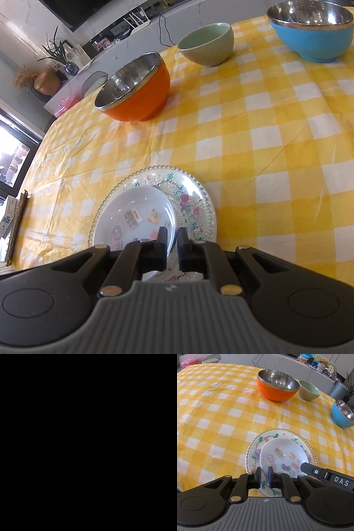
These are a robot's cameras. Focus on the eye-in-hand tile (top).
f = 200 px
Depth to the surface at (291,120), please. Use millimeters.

Approximately 183 millimeters.

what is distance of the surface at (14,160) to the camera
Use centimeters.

229.4 centimeters.

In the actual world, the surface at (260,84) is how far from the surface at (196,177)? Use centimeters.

Estimated: 15.1 centimeters.

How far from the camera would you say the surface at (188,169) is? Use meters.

0.224 meters, roughly.

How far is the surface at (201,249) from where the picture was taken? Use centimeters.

Around 9.1 centimeters.

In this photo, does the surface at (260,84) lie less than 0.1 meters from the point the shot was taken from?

no

